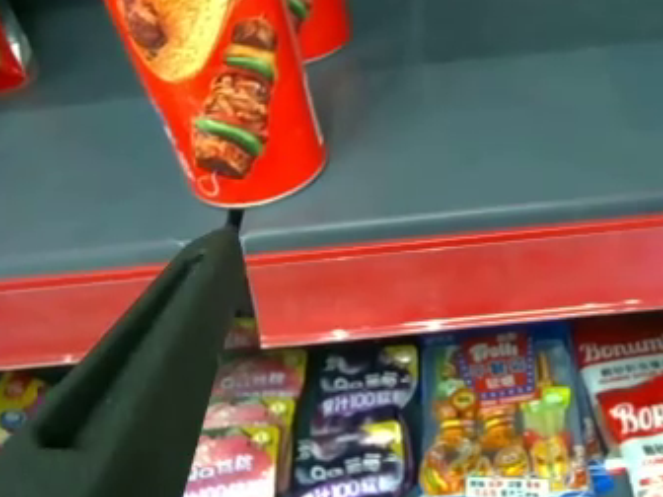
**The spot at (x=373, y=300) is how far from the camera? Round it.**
Approximately 26 cm.

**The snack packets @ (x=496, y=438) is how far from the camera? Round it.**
Approximately 57 cm.

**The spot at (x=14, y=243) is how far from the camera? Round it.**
Approximately 30 cm.

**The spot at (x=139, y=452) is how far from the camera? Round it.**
Approximately 9 cm.

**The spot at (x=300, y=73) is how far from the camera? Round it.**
Approximately 27 cm.

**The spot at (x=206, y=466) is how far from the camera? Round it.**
Approximately 61 cm.

